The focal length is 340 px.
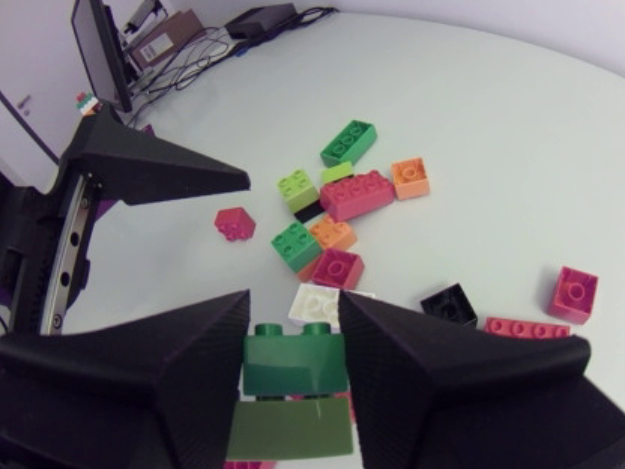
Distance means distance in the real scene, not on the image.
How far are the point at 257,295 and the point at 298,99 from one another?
33.3 cm

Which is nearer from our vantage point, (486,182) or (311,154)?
(486,182)

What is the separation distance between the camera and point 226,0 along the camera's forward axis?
4.061ft

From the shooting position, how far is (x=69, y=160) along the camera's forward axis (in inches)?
5.16

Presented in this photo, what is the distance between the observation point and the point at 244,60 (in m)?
0.74

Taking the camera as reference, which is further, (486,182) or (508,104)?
(508,104)

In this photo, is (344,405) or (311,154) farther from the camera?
(311,154)

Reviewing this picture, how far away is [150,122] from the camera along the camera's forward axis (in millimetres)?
745

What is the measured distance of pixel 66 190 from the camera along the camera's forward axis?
0.14 meters

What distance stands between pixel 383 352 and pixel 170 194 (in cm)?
12.6

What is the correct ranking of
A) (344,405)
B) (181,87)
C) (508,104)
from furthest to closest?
(181,87), (508,104), (344,405)

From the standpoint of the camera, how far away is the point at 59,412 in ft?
0.11

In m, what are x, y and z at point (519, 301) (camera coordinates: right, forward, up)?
(0.154, 0.218, -0.052)

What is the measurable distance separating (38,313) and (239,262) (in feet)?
0.80

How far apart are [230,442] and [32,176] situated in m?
3.00

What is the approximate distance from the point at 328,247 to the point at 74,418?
0.870 feet

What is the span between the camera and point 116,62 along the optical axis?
63.5 cm

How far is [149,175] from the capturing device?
0.14 metres

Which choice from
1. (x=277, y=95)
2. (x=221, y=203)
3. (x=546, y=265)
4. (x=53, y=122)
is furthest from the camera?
(x=53, y=122)

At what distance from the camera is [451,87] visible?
1.274ft

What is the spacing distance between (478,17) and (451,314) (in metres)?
0.52

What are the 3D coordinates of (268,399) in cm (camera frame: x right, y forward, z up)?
(-1.4, 9.9, -5.2)

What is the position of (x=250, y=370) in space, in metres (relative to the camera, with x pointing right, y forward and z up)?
(-0.019, 0.100, -0.043)
